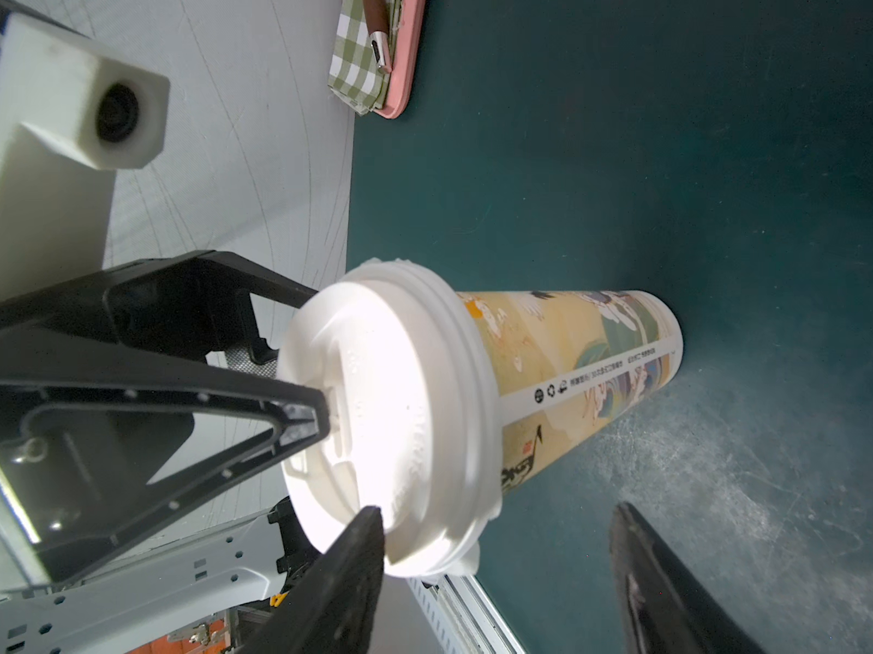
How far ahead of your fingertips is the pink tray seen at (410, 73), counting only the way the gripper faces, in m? ~0.415m.
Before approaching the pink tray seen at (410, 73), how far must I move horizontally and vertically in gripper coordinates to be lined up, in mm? 87mm left, 136mm up.
